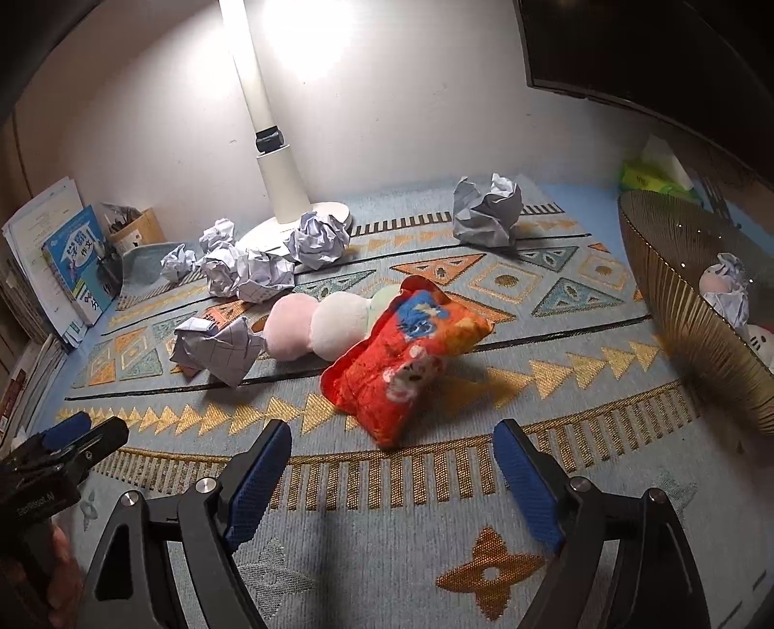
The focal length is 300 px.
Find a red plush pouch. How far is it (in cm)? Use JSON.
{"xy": [405, 359], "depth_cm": 13.6}
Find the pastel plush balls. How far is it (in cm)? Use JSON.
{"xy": [320, 325], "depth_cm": 18.1}
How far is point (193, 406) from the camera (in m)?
0.18
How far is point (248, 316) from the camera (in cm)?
24.7
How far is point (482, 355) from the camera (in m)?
0.17
